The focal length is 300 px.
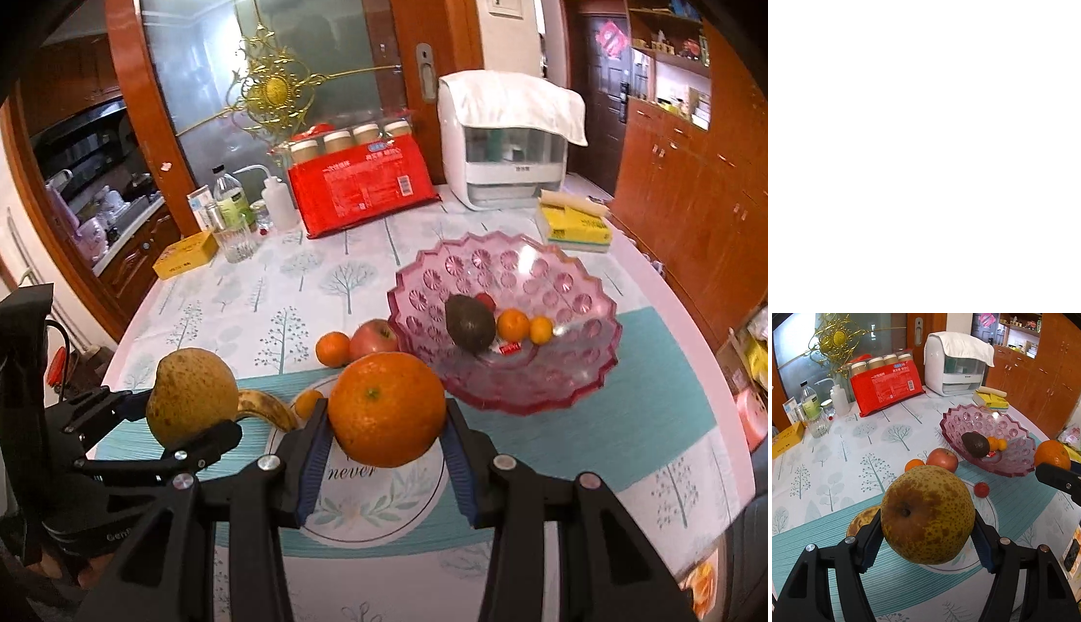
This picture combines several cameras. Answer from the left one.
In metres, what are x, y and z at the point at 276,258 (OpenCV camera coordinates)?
(-0.216, -0.107, 0.571)

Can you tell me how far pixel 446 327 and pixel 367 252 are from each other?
235 mm

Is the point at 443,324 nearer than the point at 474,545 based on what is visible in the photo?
No

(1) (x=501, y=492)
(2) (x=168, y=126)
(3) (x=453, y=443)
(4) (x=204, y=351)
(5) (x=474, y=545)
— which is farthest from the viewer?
(2) (x=168, y=126)

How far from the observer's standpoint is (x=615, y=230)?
0.49m

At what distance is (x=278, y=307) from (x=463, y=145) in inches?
17.35

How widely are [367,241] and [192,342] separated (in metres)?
0.38

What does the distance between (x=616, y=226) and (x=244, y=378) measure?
8.288 feet

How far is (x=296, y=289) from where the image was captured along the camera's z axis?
488mm

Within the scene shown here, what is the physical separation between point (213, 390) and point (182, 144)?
0.79 m

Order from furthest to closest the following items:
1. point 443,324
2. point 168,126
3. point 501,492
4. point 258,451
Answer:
point 168,126 > point 443,324 > point 258,451 > point 501,492

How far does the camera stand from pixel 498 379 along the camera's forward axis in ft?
0.98

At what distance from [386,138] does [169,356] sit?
1.854 ft

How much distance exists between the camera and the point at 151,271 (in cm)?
131.4

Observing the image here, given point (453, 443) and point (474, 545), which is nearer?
point (453, 443)

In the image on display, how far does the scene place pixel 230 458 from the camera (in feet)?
0.95

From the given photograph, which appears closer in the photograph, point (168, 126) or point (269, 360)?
point (269, 360)

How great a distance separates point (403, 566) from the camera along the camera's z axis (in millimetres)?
194

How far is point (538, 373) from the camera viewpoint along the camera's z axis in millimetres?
299

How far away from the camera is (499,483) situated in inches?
2.66

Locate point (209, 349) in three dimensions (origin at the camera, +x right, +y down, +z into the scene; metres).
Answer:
(-0.285, 0.060, 0.422)

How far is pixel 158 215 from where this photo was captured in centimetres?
139.7

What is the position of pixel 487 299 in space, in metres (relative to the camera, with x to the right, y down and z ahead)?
(0.131, -0.015, 0.363)
